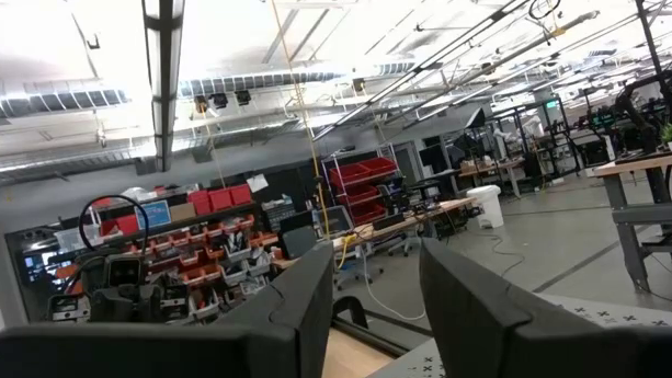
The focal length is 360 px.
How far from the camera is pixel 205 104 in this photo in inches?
177.63

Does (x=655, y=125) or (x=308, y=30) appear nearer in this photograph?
(x=655, y=125)

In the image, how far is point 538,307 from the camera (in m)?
0.064

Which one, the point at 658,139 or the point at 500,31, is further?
the point at 500,31

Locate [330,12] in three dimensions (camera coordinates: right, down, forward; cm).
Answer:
(-5.7, -183.3, 369.4)

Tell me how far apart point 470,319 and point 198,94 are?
4411 millimetres

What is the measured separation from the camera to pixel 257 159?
5230 millimetres

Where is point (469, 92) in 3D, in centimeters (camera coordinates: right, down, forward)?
(204.7, -147.6, 541.5)

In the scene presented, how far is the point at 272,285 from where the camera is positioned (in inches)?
2.92

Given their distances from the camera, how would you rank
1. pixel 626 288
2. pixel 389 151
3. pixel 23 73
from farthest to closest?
pixel 389 151 > pixel 23 73 > pixel 626 288

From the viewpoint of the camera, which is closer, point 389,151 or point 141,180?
point 141,180

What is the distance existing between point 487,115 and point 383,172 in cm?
184.5

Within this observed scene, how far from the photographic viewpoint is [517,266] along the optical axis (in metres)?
3.154

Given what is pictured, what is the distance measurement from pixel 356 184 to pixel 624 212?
11.580ft

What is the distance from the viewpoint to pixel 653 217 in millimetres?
2005

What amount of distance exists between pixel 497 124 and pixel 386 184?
1.963 metres

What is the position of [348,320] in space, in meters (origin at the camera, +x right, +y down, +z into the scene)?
(0.028, 0.306, 0.820)

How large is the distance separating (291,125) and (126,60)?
2.269 meters

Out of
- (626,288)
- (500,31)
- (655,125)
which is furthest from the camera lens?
(500,31)

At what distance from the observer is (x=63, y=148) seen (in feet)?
14.046

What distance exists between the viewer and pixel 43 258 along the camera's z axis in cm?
462.0

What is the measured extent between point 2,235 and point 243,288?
14.158ft

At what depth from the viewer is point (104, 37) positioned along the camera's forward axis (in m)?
3.115
